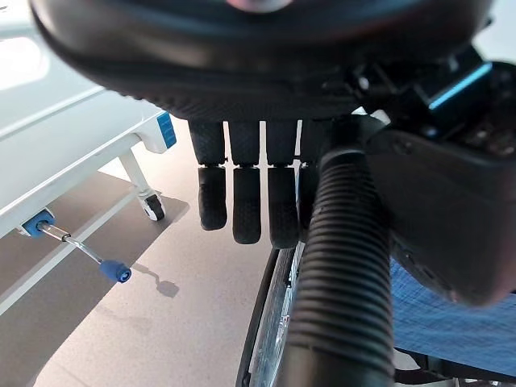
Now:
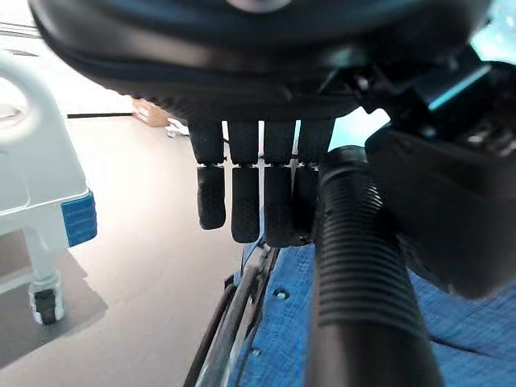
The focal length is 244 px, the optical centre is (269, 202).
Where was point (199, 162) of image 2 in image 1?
on the gripper
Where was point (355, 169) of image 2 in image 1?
on the gripper
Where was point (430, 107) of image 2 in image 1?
on the gripper
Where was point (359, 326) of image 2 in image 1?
on the gripper
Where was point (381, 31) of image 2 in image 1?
on the gripper
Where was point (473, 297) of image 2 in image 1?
on the gripper
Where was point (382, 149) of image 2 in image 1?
on the gripper
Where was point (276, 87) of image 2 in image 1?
on the gripper
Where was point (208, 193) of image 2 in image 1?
on the gripper
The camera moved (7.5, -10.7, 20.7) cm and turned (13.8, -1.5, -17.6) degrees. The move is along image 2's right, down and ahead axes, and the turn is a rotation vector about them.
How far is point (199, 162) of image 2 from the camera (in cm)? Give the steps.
Match in image 1: it moves with the camera, so can't triangulate
Depth ≈ 12.2 cm
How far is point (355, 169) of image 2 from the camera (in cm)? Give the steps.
Match in image 1: it moves with the camera, so can't triangulate
Depth ≈ 7.8 cm
